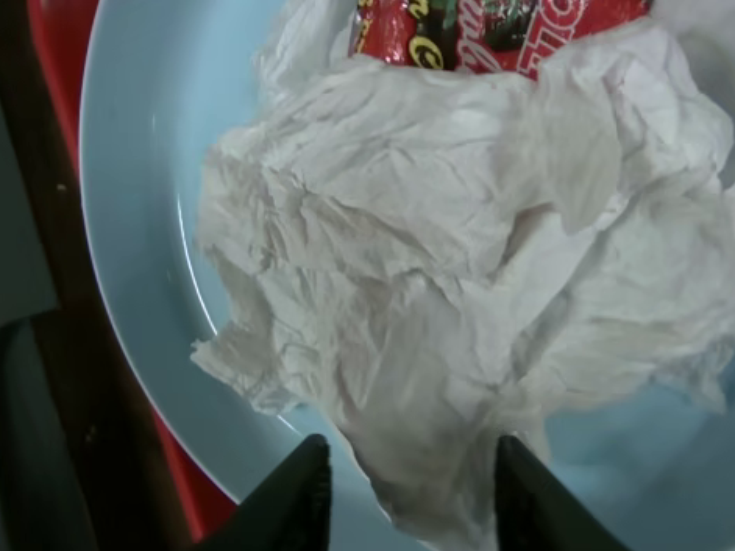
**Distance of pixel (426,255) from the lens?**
around 8.7 cm

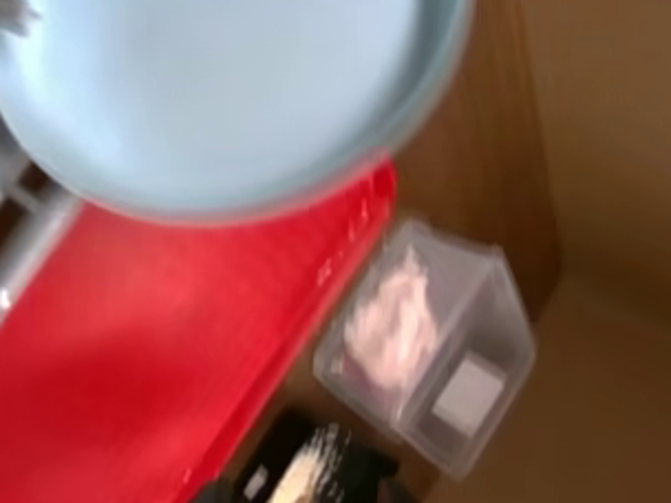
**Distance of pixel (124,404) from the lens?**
around 49.6 cm

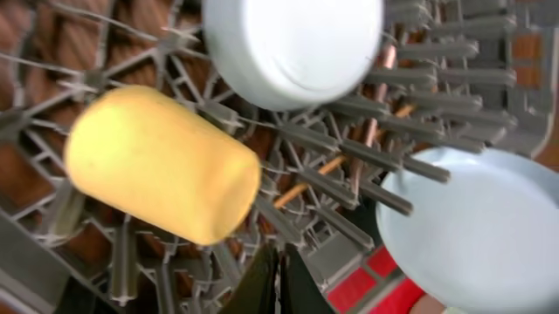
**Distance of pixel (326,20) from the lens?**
around 16.1 cm

